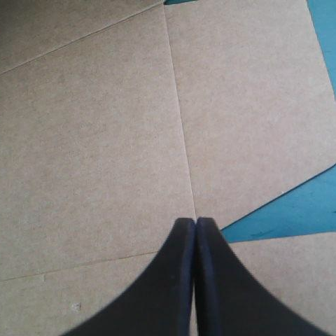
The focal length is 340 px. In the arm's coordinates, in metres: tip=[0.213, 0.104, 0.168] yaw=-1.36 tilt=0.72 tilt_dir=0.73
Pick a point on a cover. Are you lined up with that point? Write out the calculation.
Cover: pixel (325, 129)
Where the gripper would land if lowered straight down: (253, 242)
Offset right in the image ~ 0.043 m
Offset up in the image ~ 0.064 m
Image right, in the arm's axes = (cos(yaw), sin(yaw)) = (cos(-1.36), sin(-1.36)) = (0.209, -0.978)
Image up, in the arm's axes = (-sin(yaw), cos(yaw)) = (0.978, 0.209)
Move = offset right * image right + offset up * image up = 0.043 * (0.209, -0.978) + 0.064 * (0.978, 0.209) = (0.072, -0.029) m
Goal = tip + move = (0.213, 0.104) + (0.072, -0.029) = (0.285, 0.075) m
Length of the move = sqrt(0.072**2 + (-0.029)**2) = 0.078 m
Lined up (within 0.02 m)? 0.078 >= 0.02, so no
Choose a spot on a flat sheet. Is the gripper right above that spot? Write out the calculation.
Flat sheet: pixel (73, 140)
Where the gripper would land if lowered straight down: (253, 242)
Offset right in the image ~ -0.142 m
Offset up in the image ~ 0.075 m
Image right, in the arm's axes = (cos(yaw), sin(yaw)) = (cos(-1.36), sin(-1.36)) = (0.209, -0.978)
Image up, in the arm's axes = (-sin(yaw), cos(yaw)) = (0.978, 0.209)
Move = offset right * image right + offset up * image up = -0.142 * (0.209, -0.978) + 0.075 * (0.978, 0.209) = (0.044, 0.155) m
Goal = tip + move = (0.213, 0.104) + (0.044, 0.155) = (0.257, 0.259) m
Length of the move = sqrt(0.044**2 + 0.155**2) = 0.161 m
Lined up (within 0.02 m)? 0.161 >= 0.02, so no
